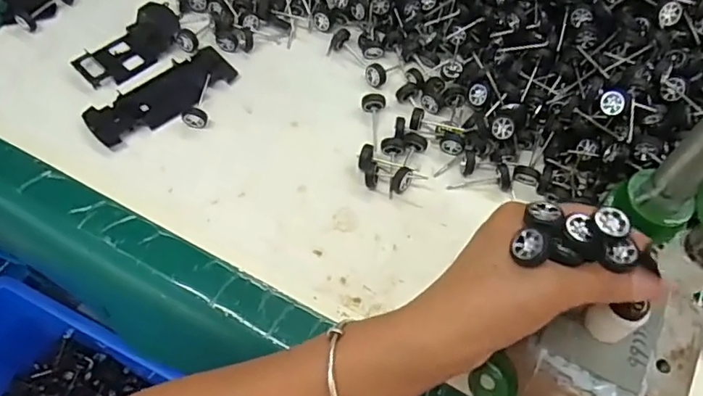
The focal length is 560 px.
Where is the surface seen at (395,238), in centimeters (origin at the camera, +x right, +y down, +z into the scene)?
(3.2, 3.0, 41.3)

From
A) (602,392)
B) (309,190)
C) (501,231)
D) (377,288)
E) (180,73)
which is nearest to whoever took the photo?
(501,231)

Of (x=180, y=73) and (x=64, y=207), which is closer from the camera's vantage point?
(x=64, y=207)

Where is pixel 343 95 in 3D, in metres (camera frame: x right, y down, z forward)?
(-0.006, -0.087, 0.475)

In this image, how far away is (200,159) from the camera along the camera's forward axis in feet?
1.458

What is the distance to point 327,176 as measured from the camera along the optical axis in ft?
1.435

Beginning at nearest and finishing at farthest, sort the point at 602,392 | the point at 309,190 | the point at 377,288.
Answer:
the point at 602,392, the point at 377,288, the point at 309,190

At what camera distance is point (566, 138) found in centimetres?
44.0

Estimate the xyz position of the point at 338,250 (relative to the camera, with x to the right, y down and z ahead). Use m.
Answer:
(-0.010, 0.038, 0.406)

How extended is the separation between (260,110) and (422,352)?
272 mm

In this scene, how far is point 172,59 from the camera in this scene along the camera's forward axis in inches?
19.09

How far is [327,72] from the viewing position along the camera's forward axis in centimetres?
49.1

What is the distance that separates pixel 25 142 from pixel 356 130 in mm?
262

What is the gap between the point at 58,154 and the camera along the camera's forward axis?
42.9cm

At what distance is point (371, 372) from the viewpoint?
277 mm

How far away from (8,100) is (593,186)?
1.556 ft

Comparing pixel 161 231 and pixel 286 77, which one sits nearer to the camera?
pixel 161 231

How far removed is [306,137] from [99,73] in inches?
7.44

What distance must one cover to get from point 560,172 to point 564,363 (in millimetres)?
160

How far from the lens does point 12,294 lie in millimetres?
879

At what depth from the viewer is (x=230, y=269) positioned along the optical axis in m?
0.394

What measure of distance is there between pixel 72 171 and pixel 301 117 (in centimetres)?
18.2
